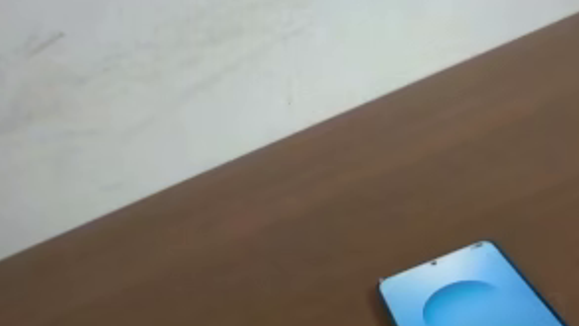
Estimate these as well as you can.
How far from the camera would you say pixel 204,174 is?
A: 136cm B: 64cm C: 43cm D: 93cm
B
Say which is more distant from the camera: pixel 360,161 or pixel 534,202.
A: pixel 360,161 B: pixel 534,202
A
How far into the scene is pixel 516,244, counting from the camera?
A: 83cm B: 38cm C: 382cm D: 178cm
B
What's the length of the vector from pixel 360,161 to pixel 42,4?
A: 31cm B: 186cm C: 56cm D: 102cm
A
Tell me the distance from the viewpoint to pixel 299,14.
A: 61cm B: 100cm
A
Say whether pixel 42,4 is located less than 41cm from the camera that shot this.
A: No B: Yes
A
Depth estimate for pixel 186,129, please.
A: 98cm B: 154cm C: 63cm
C
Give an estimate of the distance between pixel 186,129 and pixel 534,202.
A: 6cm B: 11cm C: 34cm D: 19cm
C
